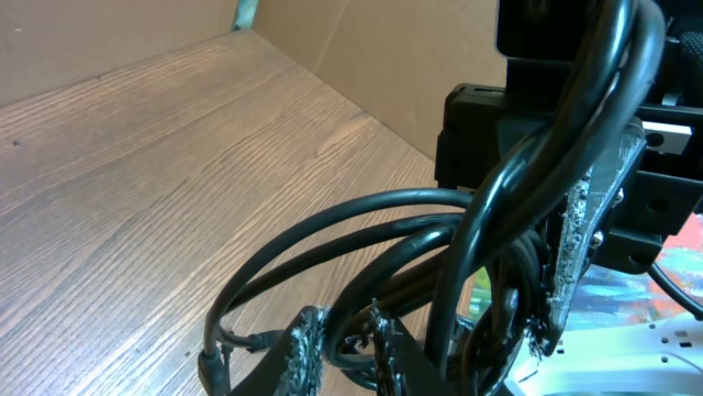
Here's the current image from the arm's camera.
> Figure out whether the surface at (x=157, y=278) or the surface at (x=387, y=74) is nearer the camera.
The surface at (x=157, y=278), I think.
> How much depth separates the surface at (x=425, y=244) from the surface at (x=48, y=65)?
44.4 cm.
> Quick one: depth of the surface at (x=136, y=359)?
Roughly 40.9 cm.
